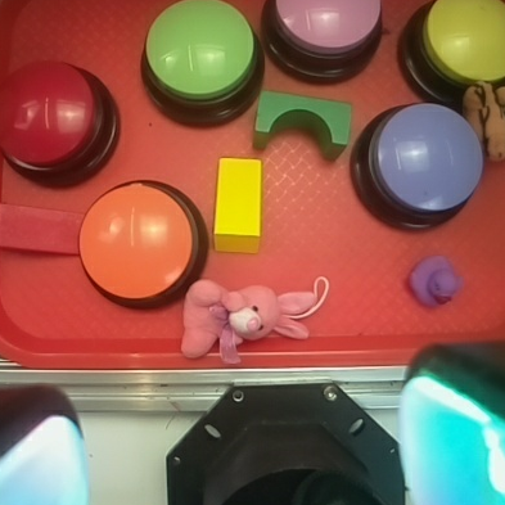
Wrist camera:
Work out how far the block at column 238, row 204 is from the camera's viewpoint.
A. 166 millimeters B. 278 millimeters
B.
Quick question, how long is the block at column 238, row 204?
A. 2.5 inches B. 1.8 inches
A.
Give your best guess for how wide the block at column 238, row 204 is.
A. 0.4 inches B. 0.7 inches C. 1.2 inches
C.
